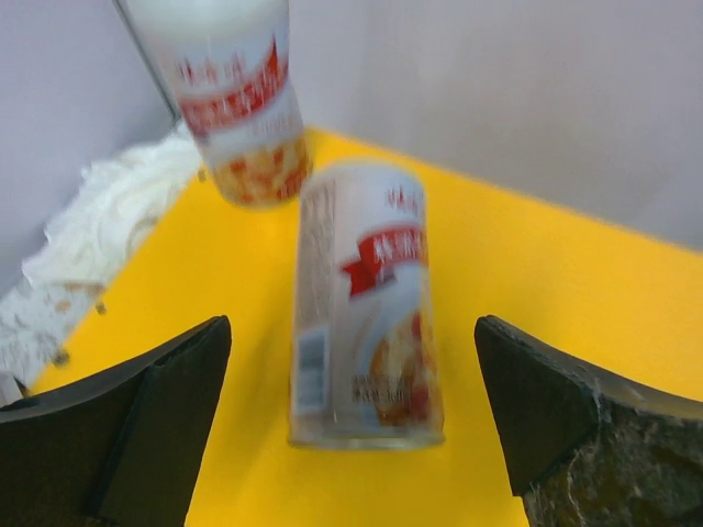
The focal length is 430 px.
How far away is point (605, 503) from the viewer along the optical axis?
0.239 ft

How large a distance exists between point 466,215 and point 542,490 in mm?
189

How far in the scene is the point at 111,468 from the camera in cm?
7.6

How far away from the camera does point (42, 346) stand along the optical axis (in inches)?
23.29

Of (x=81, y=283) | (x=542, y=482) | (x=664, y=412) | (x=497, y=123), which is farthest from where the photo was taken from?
(x=81, y=283)

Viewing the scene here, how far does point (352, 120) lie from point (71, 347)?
1.641 ft

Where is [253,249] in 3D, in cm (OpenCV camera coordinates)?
(-6.1, -1.1, 25.5)

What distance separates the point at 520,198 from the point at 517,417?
18.8 centimetres

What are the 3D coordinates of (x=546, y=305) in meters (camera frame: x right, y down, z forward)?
(0.105, 0.020, 0.235)

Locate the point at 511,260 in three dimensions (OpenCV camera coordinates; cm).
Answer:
(9.0, -0.5, 24.9)

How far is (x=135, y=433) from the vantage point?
8.5 cm

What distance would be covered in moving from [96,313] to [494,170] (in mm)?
492

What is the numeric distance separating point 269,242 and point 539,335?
0.527 feet

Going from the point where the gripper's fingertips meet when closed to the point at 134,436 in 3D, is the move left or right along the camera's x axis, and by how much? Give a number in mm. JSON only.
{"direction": "left", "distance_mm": 43}

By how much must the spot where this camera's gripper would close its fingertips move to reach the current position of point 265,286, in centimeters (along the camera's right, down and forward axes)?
(-5.0, -0.9, 9.5)

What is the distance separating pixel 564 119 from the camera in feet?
1.505

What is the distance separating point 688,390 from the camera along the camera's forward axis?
0.690ft

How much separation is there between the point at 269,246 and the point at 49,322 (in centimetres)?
52.9

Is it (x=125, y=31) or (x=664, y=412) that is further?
(x=125, y=31)

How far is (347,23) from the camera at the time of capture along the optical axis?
0.496m

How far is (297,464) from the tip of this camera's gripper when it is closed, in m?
0.094

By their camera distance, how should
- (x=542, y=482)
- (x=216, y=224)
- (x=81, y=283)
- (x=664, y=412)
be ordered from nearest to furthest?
(x=664, y=412), (x=542, y=482), (x=216, y=224), (x=81, y=283)

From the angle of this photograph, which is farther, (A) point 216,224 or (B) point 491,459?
(A) point 216,224

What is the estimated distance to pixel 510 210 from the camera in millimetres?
264

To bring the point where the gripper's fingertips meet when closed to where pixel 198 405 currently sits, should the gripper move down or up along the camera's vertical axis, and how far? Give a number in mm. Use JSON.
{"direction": "down", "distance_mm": 19}

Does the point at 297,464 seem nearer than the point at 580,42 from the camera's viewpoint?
Yes

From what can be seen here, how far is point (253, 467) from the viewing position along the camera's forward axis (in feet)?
0.658
